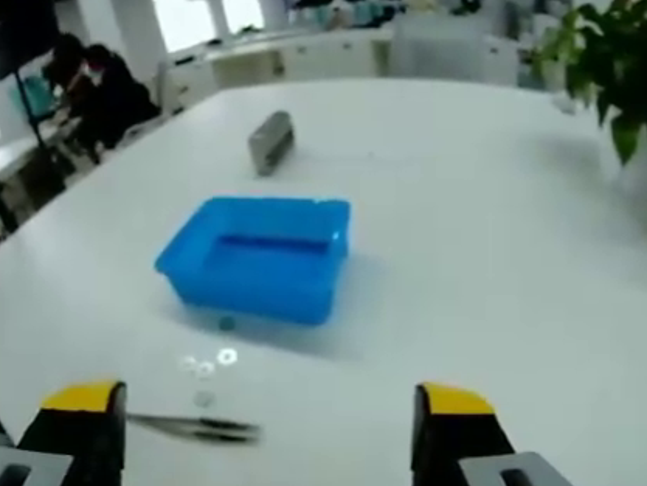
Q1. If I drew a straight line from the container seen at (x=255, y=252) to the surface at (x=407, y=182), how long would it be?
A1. I'd say 0.235 m.

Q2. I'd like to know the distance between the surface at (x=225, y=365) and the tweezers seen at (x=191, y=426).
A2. Roughly 0.062 m in a straight line.

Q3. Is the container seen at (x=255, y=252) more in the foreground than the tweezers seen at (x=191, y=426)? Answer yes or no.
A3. no

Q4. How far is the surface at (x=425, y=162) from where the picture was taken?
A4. It's roughly 0.493 m from the lens.

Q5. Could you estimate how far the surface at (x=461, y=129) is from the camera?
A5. About 0.582 m.

